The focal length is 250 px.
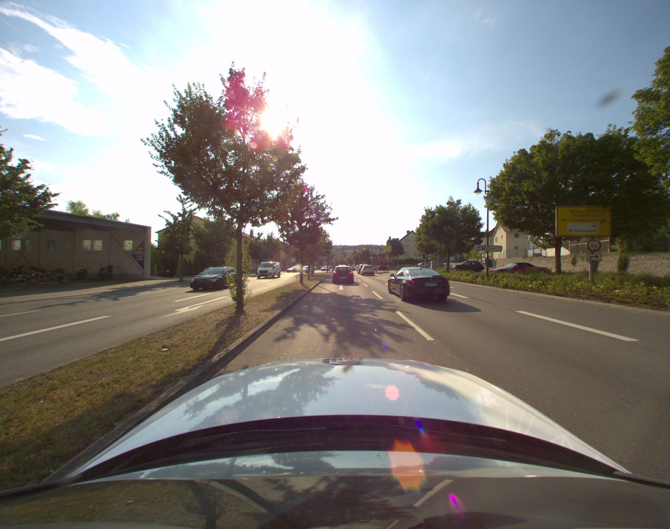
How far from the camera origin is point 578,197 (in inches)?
571

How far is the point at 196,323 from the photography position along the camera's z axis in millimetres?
6060

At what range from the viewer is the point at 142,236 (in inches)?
965

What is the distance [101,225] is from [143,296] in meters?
11.9

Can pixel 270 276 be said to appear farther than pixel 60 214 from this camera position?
Yes

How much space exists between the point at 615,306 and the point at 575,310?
1533mm

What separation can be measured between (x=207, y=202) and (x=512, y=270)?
1860cm

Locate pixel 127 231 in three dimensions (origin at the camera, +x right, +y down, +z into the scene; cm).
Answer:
(-2096, -308, 2477)

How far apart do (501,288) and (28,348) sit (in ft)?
56.7

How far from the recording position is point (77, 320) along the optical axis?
7.25 metres

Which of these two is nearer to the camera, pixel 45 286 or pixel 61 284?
pixel 45 286

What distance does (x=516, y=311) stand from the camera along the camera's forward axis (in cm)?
776

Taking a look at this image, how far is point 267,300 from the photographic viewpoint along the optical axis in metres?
10.2

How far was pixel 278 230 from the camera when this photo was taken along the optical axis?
1730 centimetres

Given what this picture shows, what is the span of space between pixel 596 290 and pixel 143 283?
1181 inches

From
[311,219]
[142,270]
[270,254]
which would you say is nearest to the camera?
[311,219]

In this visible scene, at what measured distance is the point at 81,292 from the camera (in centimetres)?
1522

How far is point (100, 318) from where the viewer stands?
7568 millimetres

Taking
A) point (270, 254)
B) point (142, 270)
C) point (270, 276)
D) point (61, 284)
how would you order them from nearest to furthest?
point (61, 284) < point (142, 270) < point (270, 276) < point (270, 254)

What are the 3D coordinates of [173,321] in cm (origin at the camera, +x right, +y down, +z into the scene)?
(-450, 158, 679)

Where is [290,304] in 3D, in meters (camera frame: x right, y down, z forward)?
(-1.79, 1.47, 9.04)

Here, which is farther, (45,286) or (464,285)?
(45,286)

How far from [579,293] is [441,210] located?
1611 centimetres
